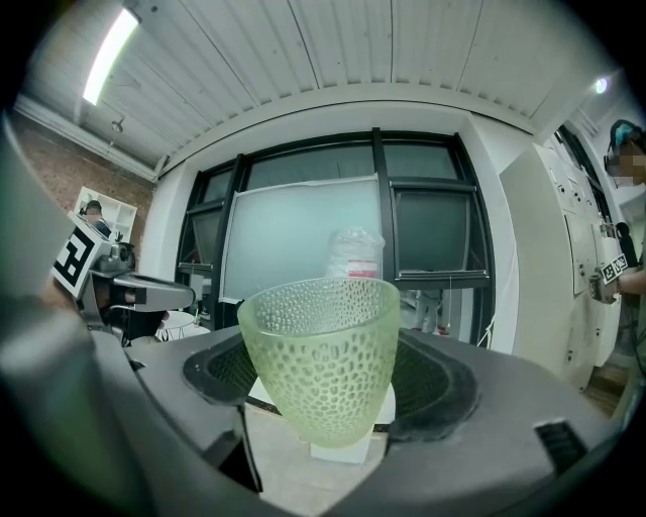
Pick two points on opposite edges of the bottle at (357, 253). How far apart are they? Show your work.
Physical size ≈ 23.6 cm
Edges: (329, 251), (381, 256)
Size in pixels = √((381 − 329)² + (256 − 251)²) = 52 px
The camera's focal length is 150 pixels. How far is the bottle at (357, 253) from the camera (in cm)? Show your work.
Distance from the camera = focal length × physical size / size in pixels = 150 × 23.6 / 52 = 68.1 cm
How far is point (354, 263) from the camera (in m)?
0.633
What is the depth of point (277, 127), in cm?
136.5
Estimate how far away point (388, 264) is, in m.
1.111
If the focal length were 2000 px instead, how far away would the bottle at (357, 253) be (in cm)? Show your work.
Distance from the camera = focal length × physical size / size in pixels = 2000 × 23.6 / 52 = 907.7 cm
